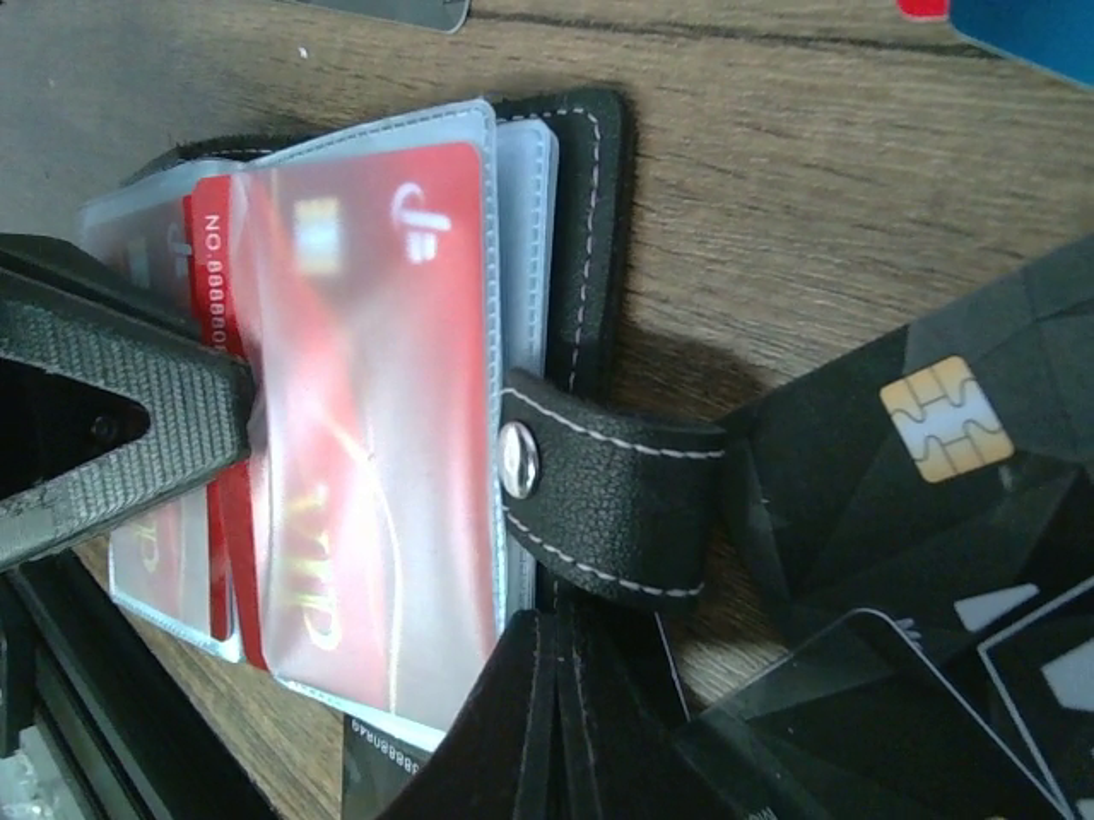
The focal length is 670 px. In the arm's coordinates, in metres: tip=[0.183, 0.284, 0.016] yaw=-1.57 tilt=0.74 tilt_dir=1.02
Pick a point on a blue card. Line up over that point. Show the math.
Blue card: pixel (1043, 33)
Spot straight below the gripper: (575, 638)
Error right in the picture ≈ 0.053 m
Error up in the picture ≈ 0.070 m
Picture right, in the arm's axes = (cos(yaw), sin(yaw)) = (cos(-1.57), sin(-1.57)) = (0.001, -1.000)
Picture up, in the arm's axes = (-sin(yaw), cos(yaw)) = (1.000, 0.001)
Move = error right × picture right + error up × picture up = 0.053 × (0.001, -1.000) + 0.070 × (1.000, 0.001) = (0.070, -0.053) m
New position = tip + move = (0.183, 0.284) + (0.070, -0.053) = (0.253, 0.231) m
Length of the move = √(0.070² + (-0.053)²) = 0.088 m
Lined up already (within 0.02 m)? 0.088 ≥ 0.02, so no
